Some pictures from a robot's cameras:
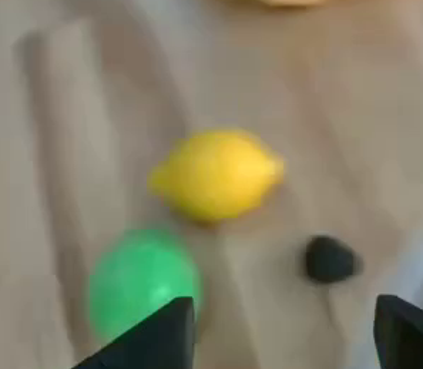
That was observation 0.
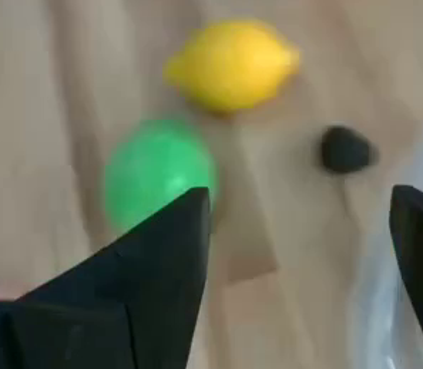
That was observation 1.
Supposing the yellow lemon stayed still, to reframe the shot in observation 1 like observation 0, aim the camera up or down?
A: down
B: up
B

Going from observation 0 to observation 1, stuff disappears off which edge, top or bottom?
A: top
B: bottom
A

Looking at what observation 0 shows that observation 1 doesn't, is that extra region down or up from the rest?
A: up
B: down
A

